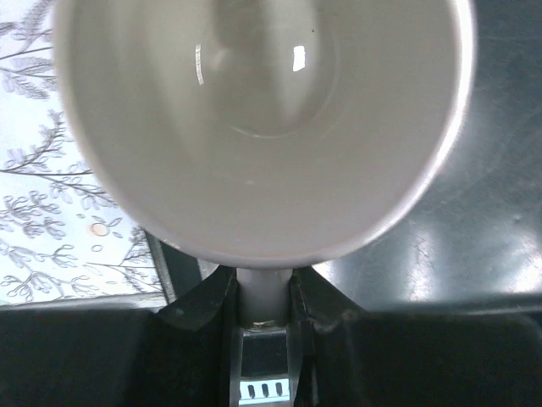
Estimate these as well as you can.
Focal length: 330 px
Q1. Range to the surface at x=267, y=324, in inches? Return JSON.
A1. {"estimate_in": 4.7}

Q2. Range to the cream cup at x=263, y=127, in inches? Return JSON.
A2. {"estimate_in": 5.7}

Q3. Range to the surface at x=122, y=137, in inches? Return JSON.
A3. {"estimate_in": 3.5}

